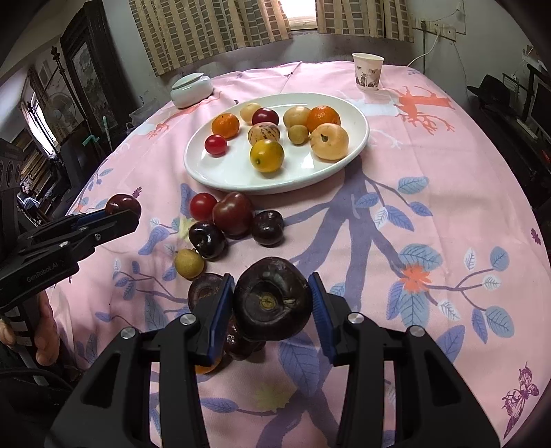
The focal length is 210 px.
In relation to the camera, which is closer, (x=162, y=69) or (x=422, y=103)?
(x=422, y=103)

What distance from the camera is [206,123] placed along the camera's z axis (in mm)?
313

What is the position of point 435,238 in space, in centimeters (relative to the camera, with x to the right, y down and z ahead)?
(14.8, 1.2, 15.1)

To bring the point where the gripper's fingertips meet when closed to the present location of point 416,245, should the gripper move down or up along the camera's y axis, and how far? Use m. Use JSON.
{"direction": "up", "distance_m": 0.019}

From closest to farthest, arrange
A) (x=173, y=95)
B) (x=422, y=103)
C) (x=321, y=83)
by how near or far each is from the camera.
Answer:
(x=422, y=103)
(x=321, y=83)
(x=173, y=95)

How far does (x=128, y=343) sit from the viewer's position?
2.15 inches

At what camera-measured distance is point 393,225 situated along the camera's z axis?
0.565ft

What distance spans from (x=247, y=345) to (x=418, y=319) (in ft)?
0.412

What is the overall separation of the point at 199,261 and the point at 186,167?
12.6 cm

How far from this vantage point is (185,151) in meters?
0.267

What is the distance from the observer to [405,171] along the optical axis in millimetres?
204

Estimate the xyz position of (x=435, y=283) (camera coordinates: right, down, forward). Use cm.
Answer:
(13.0, 4.7, 12.9)

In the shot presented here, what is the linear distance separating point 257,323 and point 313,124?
0.777ft

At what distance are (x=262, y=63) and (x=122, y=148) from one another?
3.101 ft

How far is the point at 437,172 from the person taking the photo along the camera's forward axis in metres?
0.190

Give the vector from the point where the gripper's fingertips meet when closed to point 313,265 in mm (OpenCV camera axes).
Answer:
(33, -3, 42)

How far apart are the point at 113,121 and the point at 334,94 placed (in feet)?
5.672

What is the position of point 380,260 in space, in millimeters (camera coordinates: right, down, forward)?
(89, 29, 157)

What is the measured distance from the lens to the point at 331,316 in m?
0.078

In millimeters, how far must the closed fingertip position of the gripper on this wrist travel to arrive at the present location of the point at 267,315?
31

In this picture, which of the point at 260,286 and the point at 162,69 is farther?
the point at 162,69

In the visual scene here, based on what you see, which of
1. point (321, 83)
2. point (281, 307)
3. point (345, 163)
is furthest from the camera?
point (321, 83)

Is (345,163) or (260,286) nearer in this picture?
(260,286)

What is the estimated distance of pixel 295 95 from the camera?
1.074 ft

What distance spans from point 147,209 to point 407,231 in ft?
1.046

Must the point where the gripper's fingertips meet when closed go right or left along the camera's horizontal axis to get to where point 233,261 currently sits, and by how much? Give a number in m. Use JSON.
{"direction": "left", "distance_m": 0.037}

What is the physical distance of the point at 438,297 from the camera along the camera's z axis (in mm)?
121
